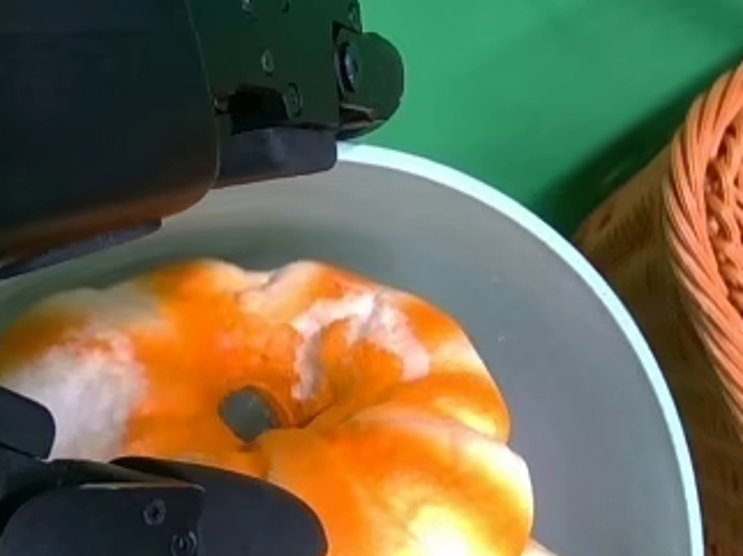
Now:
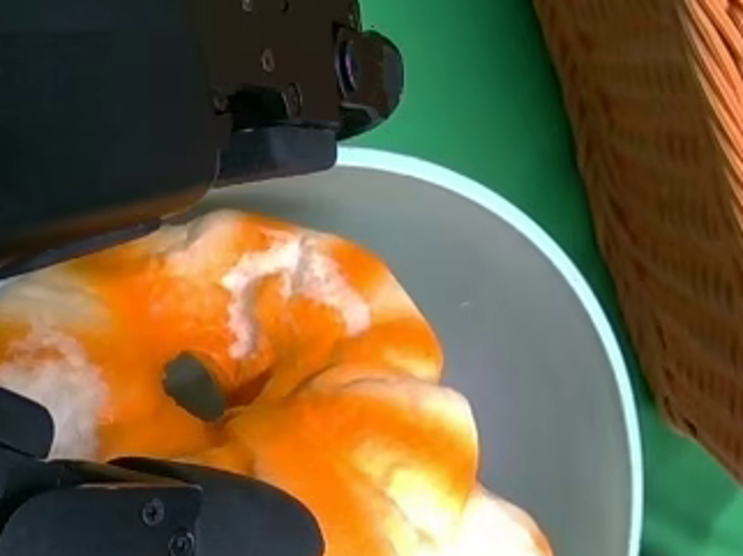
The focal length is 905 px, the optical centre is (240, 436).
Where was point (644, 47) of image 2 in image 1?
[702, 403]
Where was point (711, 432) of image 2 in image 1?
out of view
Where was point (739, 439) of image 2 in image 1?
out of view
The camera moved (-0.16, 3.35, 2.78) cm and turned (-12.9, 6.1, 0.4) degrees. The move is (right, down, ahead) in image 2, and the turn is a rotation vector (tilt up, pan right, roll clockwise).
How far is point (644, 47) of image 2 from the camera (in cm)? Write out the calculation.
Same point in image 1: (702, 403)
Lens distortion: small
Corrected for the turn = (702, 403) rotated by (12.9, -6.1, -0.4) degrees = (598, 197)
Disparity in y = 197 - 47 = 150 px
Pixels from centre = 197 - 436 = -239 px
Depth = (focal length * move down - pixels from centre * move ahead) / disparity = (905 * 3.35 - (-239) * 2.78) / 150 = (3031.75 - (-664.42)) / 150 = 3696.17 / 150 = 24.6 cm
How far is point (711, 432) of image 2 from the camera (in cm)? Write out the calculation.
Same point in image 1: out of view, so can't triangulate
Estimated depth ~ 32.4 cm
